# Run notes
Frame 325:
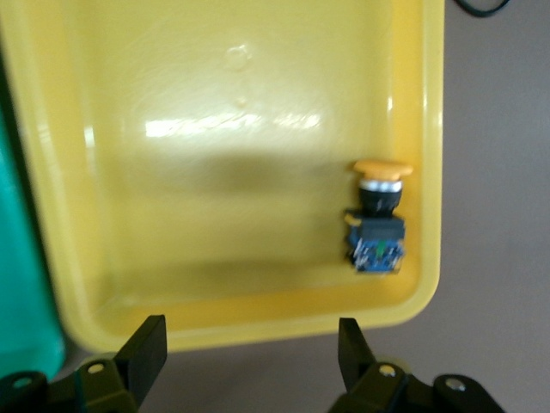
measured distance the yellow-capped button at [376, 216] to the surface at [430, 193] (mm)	42
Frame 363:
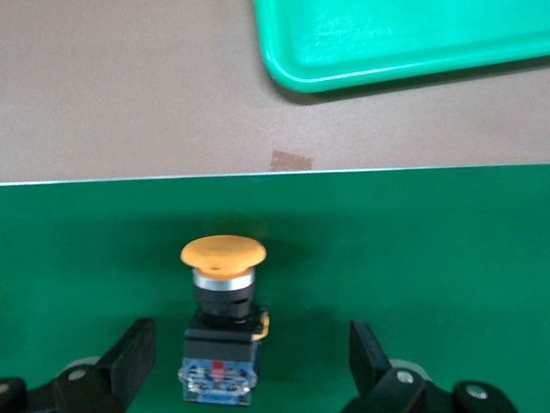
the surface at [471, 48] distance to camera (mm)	216
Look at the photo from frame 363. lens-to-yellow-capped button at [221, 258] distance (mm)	150
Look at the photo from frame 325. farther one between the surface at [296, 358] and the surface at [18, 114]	surface at [296, 358]
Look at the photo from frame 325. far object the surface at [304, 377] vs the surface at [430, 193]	surface at [304, 377]
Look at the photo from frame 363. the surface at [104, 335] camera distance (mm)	180
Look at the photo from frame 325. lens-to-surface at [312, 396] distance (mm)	282
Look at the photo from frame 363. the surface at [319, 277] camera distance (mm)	173
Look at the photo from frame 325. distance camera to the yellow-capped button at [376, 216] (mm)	234
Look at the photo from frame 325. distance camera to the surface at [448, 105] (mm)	249
